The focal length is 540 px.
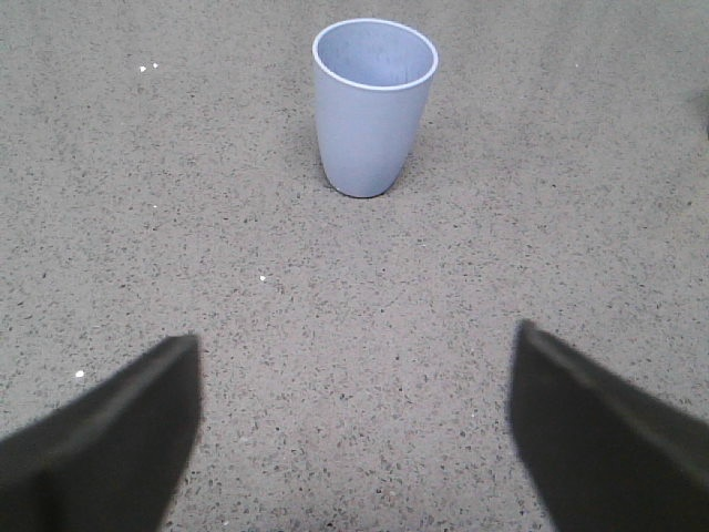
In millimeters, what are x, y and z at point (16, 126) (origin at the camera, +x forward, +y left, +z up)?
(421, 261, 88)

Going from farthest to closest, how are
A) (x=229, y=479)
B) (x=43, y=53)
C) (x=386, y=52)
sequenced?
(x=43, y=53), (x=386, y=52), (x=229, y=479)

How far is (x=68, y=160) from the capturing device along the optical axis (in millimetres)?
403

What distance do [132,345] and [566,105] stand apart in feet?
1.37

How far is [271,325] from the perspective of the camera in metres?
0.33

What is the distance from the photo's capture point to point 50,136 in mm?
417

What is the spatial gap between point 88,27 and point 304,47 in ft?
0.66

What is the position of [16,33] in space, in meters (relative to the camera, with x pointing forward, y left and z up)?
(0.499, 0.310, 0.190)

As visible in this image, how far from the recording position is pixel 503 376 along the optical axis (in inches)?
12.62

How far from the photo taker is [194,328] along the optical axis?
323mm

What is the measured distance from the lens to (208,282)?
345mm

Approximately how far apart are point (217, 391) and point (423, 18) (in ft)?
1.49

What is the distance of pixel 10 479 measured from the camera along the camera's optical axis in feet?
0.20

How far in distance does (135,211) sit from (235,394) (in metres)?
0.16

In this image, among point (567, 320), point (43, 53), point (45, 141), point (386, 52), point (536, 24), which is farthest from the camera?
point (536, 24)

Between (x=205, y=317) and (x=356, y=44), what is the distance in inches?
8.10

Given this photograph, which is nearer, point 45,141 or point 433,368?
point 433,368

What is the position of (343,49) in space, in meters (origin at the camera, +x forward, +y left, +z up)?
(0.369, 0.008, 0.130)

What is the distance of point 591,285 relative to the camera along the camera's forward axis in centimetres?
37.0

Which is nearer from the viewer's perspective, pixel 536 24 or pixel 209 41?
pixel 209 41

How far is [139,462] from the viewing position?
0.08 meters

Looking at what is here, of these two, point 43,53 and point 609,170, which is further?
point 43,53

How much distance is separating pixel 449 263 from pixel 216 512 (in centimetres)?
20.6
